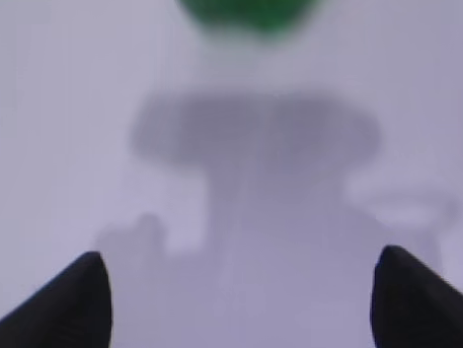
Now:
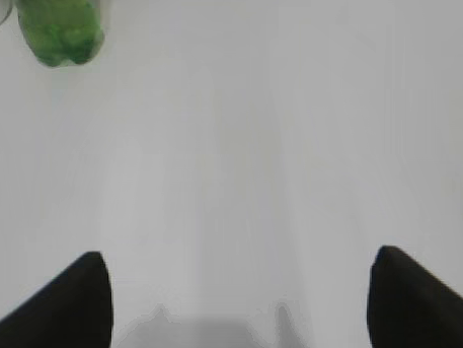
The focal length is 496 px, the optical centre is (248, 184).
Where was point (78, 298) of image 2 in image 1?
on the gripper
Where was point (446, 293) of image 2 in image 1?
on the gripper
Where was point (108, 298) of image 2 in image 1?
on the gripper
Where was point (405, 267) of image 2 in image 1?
on the gripper
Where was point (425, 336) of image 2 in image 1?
on the gripper
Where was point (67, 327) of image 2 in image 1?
on the gripper
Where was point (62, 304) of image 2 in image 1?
on the gripper
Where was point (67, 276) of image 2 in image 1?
on the gripper
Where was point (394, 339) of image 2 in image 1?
on the gripper
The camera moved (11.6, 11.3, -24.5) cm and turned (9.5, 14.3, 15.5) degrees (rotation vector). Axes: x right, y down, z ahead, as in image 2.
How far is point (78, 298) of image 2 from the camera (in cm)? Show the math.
Same point in image 1: it moves with the camera, so can't triangulate
Depth ≈ 9.8 cm
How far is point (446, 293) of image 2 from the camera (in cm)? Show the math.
Same point in image 1: it moves with the camera, so can't triangulate
Depth ≈ 9.6 cm
